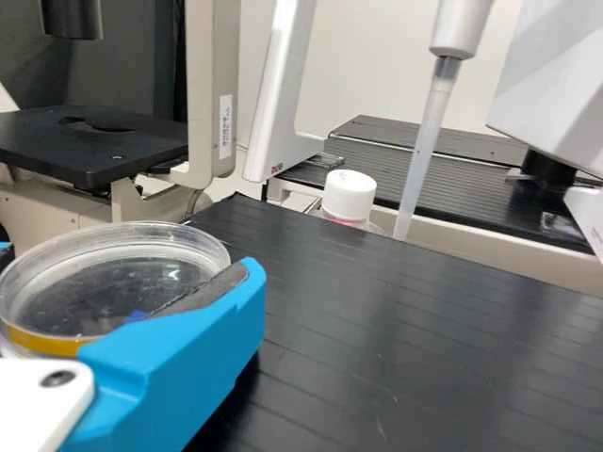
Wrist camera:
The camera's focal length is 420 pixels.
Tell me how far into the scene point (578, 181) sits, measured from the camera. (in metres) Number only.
0.496
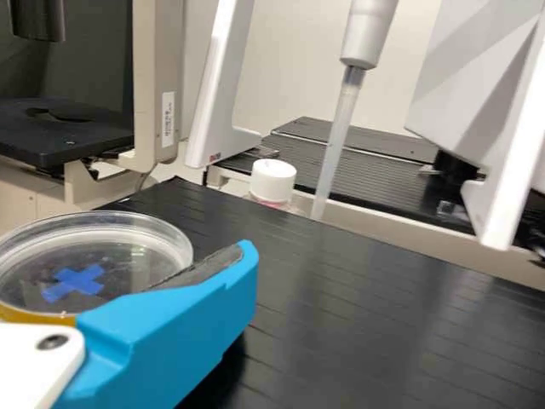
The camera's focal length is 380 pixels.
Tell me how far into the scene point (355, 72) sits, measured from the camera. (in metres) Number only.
0.332
